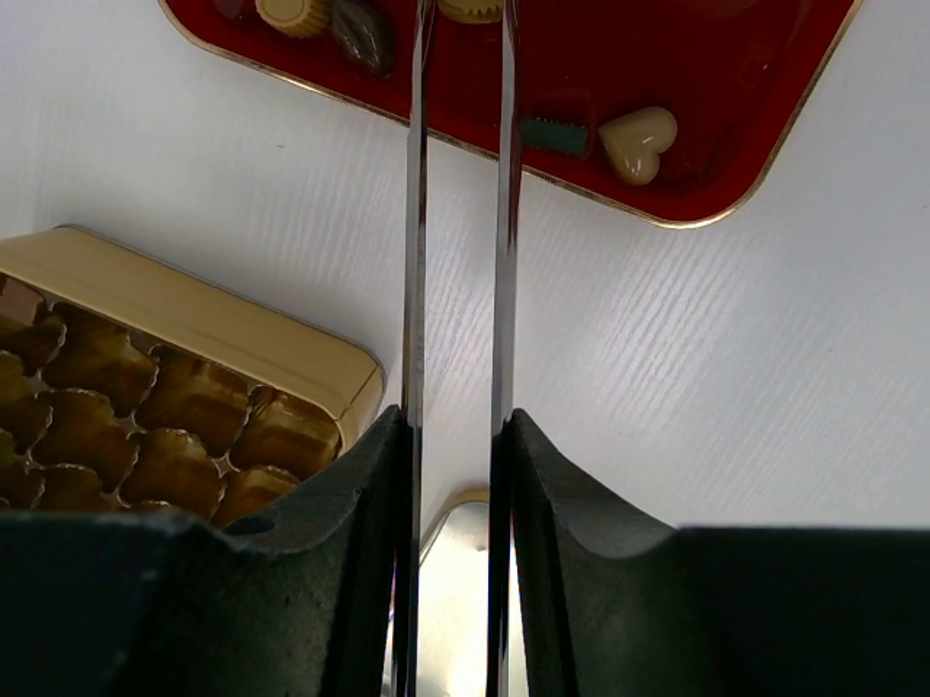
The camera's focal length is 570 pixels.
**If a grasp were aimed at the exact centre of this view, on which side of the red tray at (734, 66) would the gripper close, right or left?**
Left.

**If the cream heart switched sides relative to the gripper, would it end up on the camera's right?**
No.

